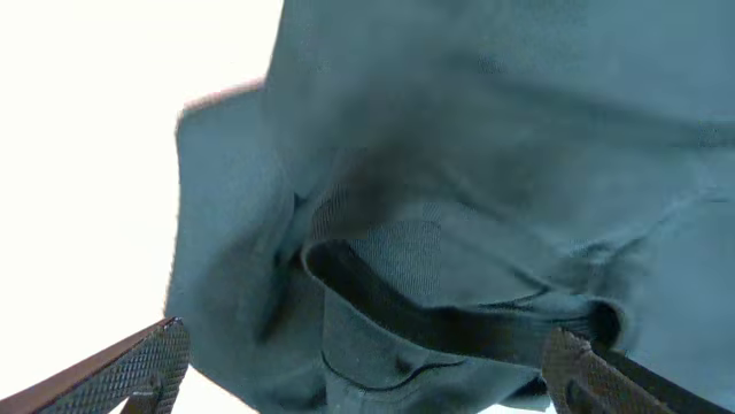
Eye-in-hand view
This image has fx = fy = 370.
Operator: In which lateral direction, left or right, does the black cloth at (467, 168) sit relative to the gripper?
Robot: right
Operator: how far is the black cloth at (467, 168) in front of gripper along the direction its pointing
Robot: 10 cm
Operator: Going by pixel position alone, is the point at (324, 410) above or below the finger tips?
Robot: below
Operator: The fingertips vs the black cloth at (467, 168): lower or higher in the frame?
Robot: lower
